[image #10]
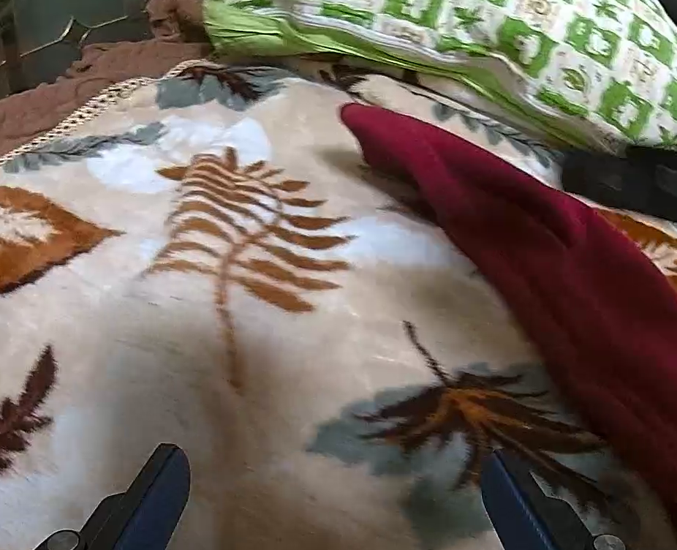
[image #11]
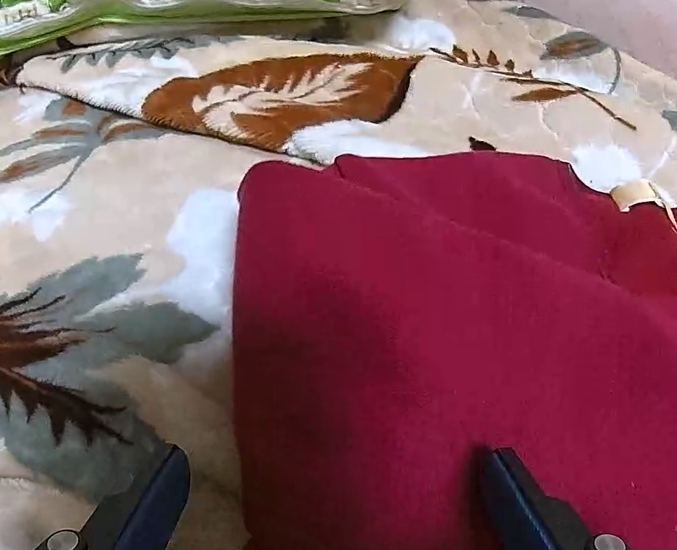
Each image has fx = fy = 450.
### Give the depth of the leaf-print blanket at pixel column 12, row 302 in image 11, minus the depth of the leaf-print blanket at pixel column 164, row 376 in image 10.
2.3 centimeters.

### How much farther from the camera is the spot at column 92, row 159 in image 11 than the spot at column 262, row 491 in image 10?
8.5 centimeters.

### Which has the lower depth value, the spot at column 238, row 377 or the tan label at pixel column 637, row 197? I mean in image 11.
The spot at column 238, row 377.

